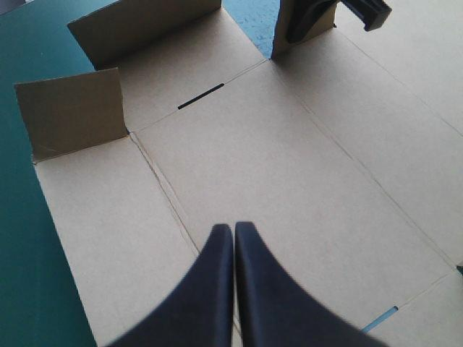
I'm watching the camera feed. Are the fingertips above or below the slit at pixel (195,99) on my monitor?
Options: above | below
below
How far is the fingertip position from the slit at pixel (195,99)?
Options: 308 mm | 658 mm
308 mm
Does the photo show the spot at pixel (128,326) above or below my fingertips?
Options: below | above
below
